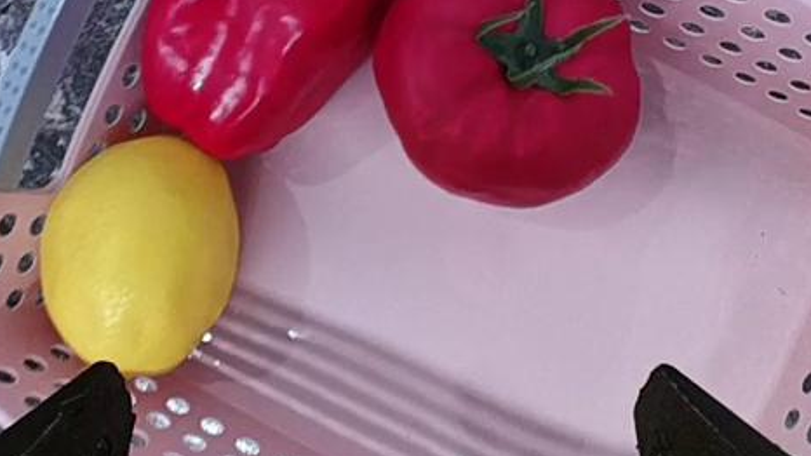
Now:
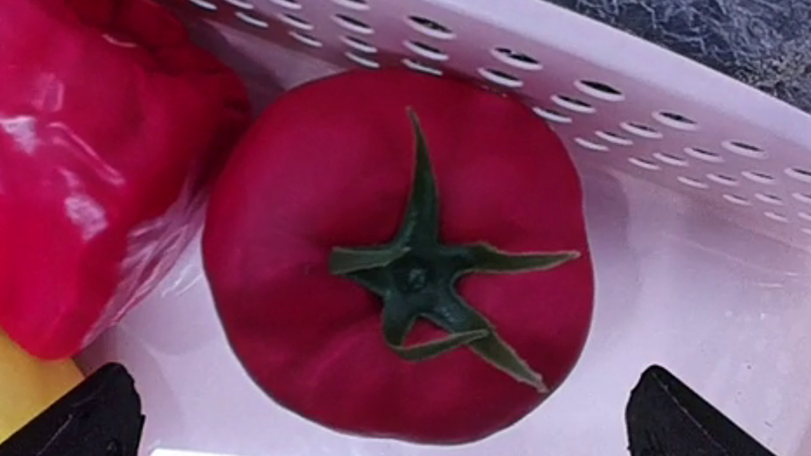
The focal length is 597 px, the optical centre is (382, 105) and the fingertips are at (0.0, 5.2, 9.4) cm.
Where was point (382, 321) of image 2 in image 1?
[506, 78]
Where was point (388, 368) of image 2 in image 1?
[509, 114]
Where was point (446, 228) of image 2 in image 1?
[547, 30]
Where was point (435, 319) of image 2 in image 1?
[541, 79]
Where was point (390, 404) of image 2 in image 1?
[507, 145]
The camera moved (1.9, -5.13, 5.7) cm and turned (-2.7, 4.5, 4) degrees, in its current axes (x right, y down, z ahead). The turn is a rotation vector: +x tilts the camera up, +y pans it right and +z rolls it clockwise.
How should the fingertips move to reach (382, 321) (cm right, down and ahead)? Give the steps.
In image 1: (506, 78)
Lens distortion: small
Corrected for the turn = (506, 78) rotated by (2.7, -4.5, -4) degrees = (455, 43)
Shift in y = 43 − 321 = -278 px
Pixels from centre = 43 − 105 = -62 px
Depth = (focal length × move down − pixels from centre × move ahead) ÷ shift = (597 × (-5.13) − (-62) × 5.7) ÷ (-278) = (-3062.61 − (-353.4)) ÷ (-278) = -2709.21 ÷ (-278) = 9.7 cm
Right of the camera ≈ 0.0 cm
Down from the camera ≈ 3.7 cm
Offset = (right, down, depth) − fingertips = (0.0, 3.7, 9.7) − (0.0, 5.2, 9.4) = (0.0, -1.5, 0.3) cm
Between the fingers? maybe
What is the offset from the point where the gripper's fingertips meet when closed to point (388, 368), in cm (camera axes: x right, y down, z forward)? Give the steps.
In image 1: (509, 114)
Lens distortion: large, but it mostly cancels out here
Corrected for the turn = (509, 114) rotated by (2.7, -4.5, -4) degrees = (460, 79)
Shift in y = 79 − 368 = -289 px
Pixels from centre = 79 − 105 = -26 px
Depth = (focal length × move down − pixels from centre × move ahead) ÷ shift = (597 × (-5.13) − (-26) × 5.7) ÷ (-289) = (-3062.61 − (-148.2)) ÷ (-289) = -2914.41 ÷ (-289) = 10.1 cm
Right of the camera ≈ 0.1 cm
Down from the camera ≈ 4.8 cm
Offset = (right, down, depth) − fingertips = (0.1, 4.8, 10.1) − (0.0, 5.2, 9.4) = (0.1, -0.4, 0.7) cm
Between the fingers? maybe
